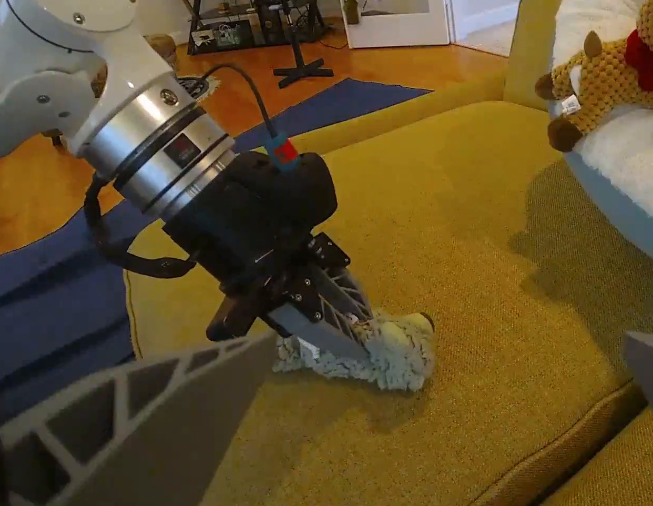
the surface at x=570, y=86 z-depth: 40.6 cm
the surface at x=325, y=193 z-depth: 31.7 cm
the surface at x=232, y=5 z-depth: 446.3 cm
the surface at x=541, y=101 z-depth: 81.3 cm
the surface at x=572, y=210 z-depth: 50.6 cm
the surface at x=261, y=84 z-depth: 347.5 cm
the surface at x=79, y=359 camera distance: 161.1 cm
